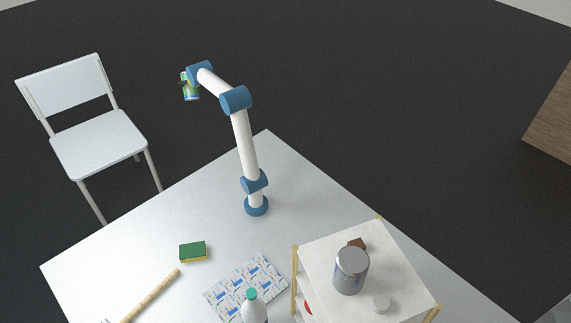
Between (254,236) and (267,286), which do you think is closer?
(267,286)

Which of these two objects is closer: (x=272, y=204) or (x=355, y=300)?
(x=355, y=300)

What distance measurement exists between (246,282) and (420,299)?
655mm

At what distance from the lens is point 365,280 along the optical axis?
0.93m

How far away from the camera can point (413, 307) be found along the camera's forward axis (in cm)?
88.5

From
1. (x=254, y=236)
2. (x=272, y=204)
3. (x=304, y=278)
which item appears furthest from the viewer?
(x=272, y=204)

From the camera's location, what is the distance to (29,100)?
2026 mm

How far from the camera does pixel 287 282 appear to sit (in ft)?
4.47

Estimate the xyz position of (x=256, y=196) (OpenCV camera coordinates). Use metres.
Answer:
(-0.111, 0.137, 1.504)

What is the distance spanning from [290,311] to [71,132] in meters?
1.73

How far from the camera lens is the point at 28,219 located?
7.879ft

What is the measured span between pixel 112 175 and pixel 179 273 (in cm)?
151.4

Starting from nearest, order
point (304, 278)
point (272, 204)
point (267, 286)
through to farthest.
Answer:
point (304, 278) → point (267, 286) → point (272, 204)

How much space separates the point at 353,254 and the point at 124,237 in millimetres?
1012

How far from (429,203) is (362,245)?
1.69m

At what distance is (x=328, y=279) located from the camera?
930mm

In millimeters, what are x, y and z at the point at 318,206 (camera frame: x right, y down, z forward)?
(135, 188, 1602)

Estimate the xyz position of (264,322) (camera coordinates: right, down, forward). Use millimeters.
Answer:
(-60, 475, 1143)

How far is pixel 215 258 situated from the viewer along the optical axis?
4.736 feet

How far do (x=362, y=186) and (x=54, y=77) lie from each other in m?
1.91

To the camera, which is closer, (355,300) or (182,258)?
(355,300)

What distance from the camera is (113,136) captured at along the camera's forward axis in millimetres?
2235

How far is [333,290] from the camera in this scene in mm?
912
